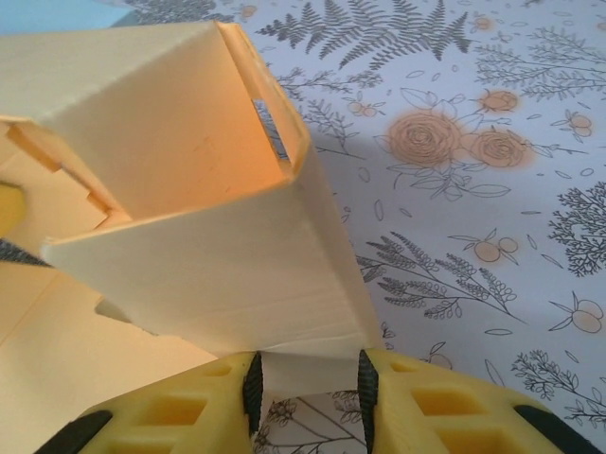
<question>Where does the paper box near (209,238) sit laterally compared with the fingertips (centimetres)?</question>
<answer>Left 1.8 cm</answer>
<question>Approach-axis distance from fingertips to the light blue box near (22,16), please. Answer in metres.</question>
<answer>0.223 m</answer>
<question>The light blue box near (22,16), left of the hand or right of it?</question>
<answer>Left</answer>
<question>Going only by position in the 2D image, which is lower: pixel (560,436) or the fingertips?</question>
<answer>Pixel (560,436)</answer>
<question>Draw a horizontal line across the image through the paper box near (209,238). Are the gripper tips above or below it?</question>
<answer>Below</answer>
